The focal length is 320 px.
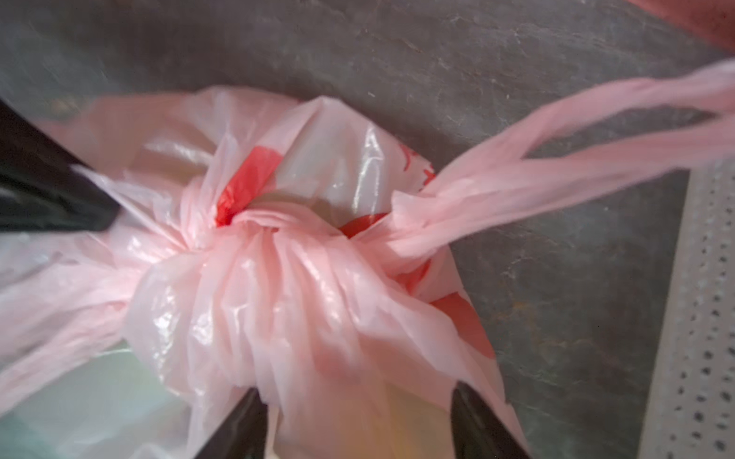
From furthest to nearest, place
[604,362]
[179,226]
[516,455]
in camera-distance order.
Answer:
[604,362]
[179,226]
[516,455]

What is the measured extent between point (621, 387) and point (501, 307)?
8.9cm

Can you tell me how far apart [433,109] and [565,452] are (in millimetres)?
237

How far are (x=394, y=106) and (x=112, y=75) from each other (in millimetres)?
222

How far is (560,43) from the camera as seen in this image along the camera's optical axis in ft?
0.928

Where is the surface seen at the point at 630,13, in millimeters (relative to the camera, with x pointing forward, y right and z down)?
(297, 241, -186)

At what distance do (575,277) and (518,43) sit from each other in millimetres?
191

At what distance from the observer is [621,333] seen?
22.6 centimetres

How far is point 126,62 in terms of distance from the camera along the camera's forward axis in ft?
0.789

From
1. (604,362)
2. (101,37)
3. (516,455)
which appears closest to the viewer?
(516,455)

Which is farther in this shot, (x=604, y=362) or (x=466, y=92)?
(x=466, y=92)

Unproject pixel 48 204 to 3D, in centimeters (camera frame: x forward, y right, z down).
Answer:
(8.8, -9.2, -0.7)

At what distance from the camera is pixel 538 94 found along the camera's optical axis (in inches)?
10.53

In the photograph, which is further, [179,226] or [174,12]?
[174,12]

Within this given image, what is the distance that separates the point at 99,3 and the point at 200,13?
83mm

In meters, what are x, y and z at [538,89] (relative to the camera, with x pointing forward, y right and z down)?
(0.269, 0.142, -0.110)

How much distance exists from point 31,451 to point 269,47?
294mm

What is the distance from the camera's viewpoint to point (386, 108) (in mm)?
252

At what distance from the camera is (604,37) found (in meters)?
0.288

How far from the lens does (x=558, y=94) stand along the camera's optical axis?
0.883 feet

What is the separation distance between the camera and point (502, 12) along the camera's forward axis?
0.286 meters

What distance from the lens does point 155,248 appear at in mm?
98

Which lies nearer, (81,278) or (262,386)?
(262,386)
